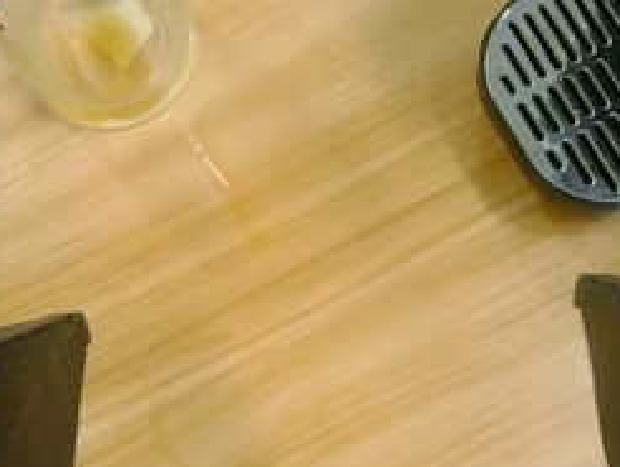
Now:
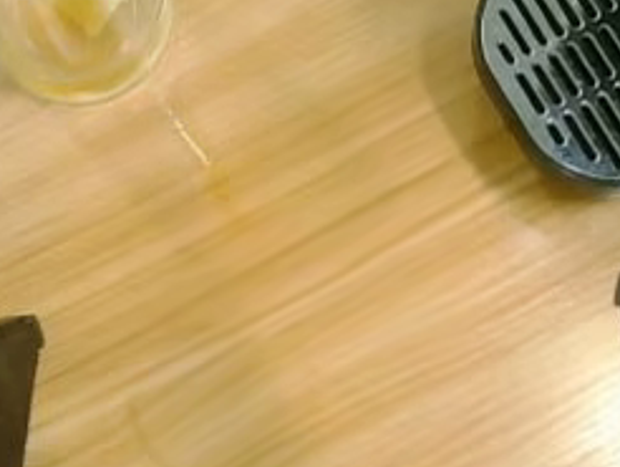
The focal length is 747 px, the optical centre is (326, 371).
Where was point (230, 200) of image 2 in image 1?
[249, 219]
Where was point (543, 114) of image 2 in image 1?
[542, 141]
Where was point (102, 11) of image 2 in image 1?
[131, 44]
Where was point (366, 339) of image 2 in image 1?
[376, 350]
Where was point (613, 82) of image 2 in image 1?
[608, 111]
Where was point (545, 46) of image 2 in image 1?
[544, 78]
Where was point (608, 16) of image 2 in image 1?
[603, 51]
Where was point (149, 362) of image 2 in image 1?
[172, 370]
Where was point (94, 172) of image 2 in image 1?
[122, 193]
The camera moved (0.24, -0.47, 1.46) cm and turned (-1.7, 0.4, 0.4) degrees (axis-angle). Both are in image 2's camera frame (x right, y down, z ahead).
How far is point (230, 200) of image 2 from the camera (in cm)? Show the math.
Same point in image 1: (249, 219)
Lens distortion: small
Without the rotation = (249, 219) rotated by (1.7, -0.4, -0.4) degrees = (242, 196)
Shift in x = 242 − 230 = 12 px
Pixels from centre = 242 − 326 = -84 px
Depth = (focal length × move right − pixels from centre × move ahead) ÷ shift = (747 × 0.24 − (-84) × 1.46) ÷ 12 = (179.28 − (-122.64)) ÷ 12 = 301.92 ÷ 12 = 25.2 cm
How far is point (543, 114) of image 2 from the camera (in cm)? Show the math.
Same point in image 1: (542, 141)
Lens distortion: small
Without the rotation = (542, 141) rotated by (1.7, -0.4, -0.4) degrees = (537, 115)
Shift in x = 537 − 543 = -6 px, too small to triangulate
Estimated depth ≈ 23.2 cm
